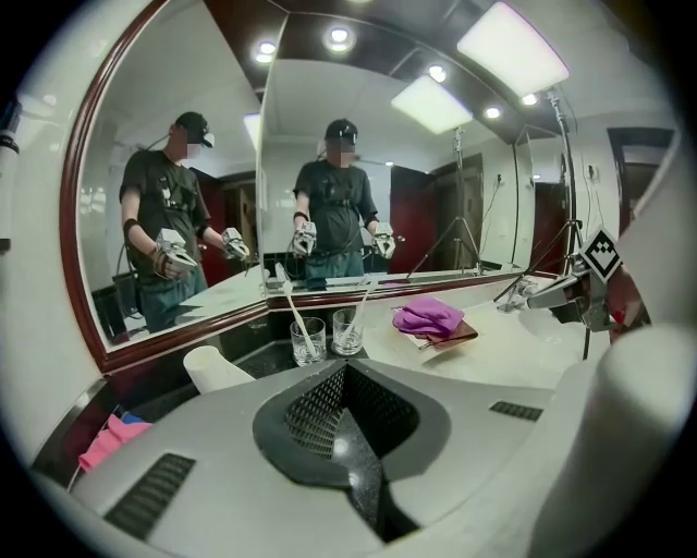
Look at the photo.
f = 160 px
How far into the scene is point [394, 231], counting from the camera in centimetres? 188 cm.
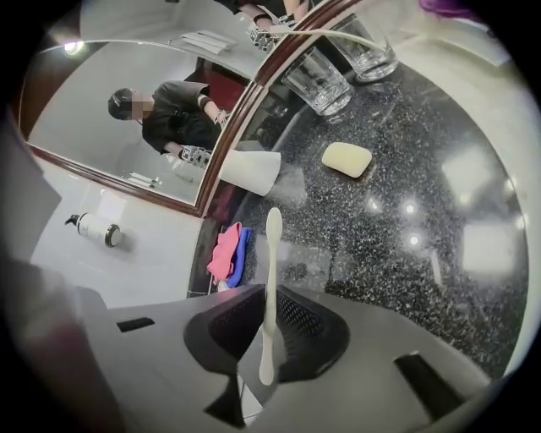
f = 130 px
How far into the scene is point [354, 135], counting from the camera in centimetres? 12 cm.
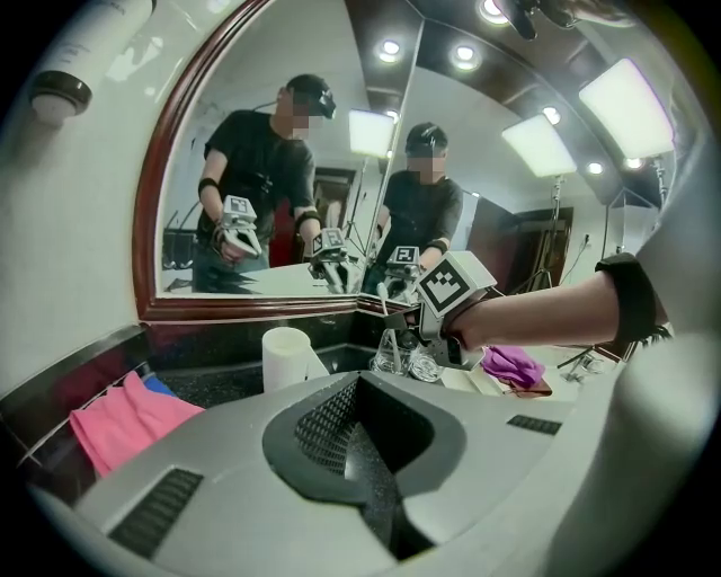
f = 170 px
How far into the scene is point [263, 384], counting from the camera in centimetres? 23 cm.
